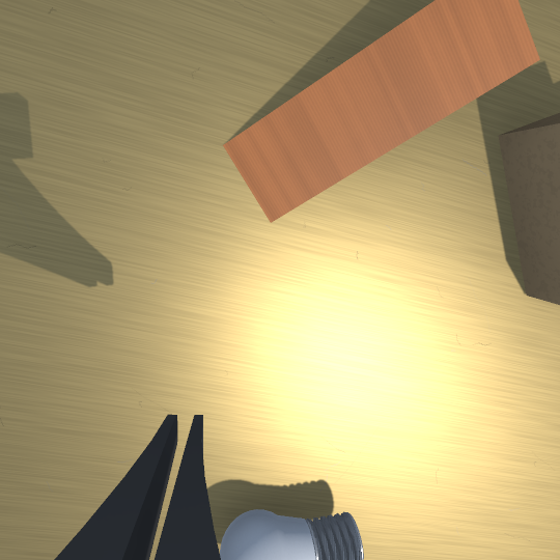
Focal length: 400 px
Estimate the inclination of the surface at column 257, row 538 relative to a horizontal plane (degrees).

About 67°

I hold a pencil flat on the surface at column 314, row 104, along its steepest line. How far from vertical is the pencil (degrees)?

About 75°

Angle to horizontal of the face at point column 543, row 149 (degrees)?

About 90°

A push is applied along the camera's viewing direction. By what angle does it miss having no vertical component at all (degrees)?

About 72°

